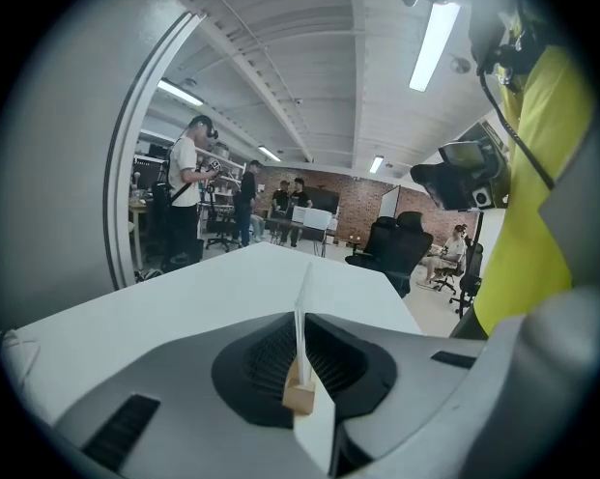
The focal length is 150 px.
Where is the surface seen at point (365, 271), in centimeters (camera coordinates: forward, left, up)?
(59.1, -28.3, -14.1)

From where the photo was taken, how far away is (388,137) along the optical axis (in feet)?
8.249

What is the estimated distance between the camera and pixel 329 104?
2.020 meters

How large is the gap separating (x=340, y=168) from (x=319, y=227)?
146.57 inches

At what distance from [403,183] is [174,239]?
19.463 ft

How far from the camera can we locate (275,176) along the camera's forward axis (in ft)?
17.051

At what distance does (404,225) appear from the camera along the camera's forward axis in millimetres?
1334

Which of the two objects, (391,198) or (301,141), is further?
(301,141)

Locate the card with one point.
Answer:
(301, 316)

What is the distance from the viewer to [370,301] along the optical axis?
0.379 m

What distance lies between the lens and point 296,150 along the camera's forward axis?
426.1 cm

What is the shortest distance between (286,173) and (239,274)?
5.370 m

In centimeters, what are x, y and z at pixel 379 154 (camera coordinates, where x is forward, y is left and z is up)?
(338.1, -216.8, 236.1)

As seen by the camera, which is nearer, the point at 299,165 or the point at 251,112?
the point at 251,112

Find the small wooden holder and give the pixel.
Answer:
[298,398]

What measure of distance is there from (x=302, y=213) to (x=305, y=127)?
2300mm

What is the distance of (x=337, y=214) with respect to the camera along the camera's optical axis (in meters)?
4.917

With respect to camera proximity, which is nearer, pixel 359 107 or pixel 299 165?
pixel 359 107

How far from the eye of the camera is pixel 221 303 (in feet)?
0.881
